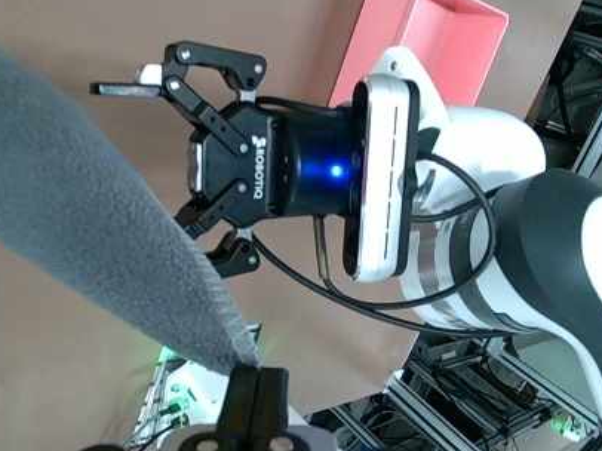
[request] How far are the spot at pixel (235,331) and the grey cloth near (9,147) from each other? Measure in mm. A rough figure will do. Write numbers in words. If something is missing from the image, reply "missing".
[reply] Eighty millimetres
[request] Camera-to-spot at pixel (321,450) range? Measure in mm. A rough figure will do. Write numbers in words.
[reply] One hundred thirty-five millimetres
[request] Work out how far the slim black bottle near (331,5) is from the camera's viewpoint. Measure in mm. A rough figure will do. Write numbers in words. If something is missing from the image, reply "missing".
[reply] missing
